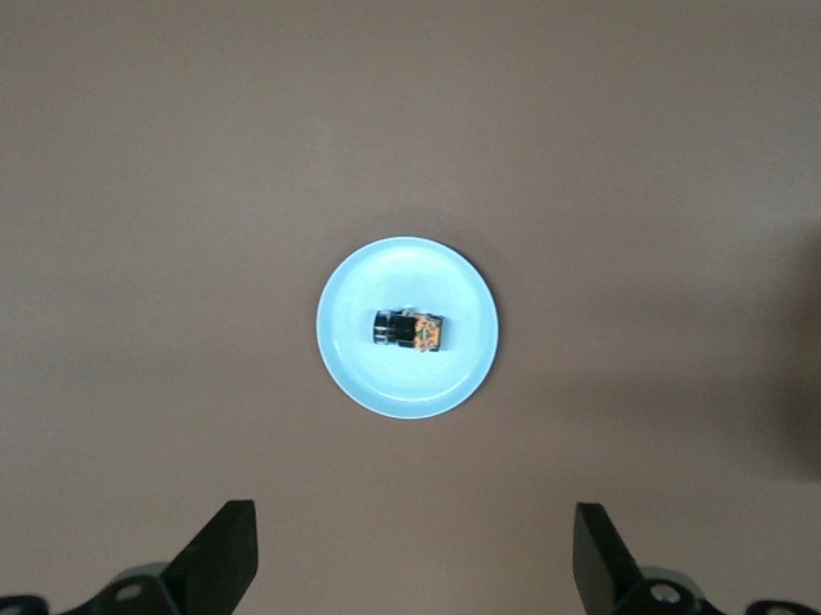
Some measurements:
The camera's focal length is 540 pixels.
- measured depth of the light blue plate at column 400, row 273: 54.5 cm.
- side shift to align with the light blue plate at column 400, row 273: Left: 4.0 cm.
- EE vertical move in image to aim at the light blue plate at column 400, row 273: Up.
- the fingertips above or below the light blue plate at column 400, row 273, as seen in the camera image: Below.
